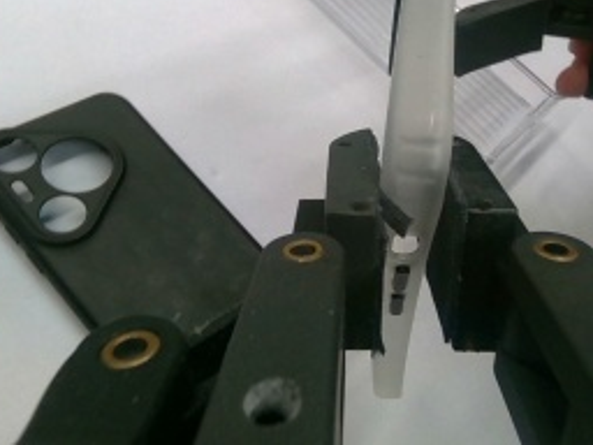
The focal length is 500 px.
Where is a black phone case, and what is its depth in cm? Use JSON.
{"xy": [103, 225], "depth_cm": 21.4}
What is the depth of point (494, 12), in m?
0.181
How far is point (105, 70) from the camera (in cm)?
27.2
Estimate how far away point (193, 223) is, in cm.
23.0
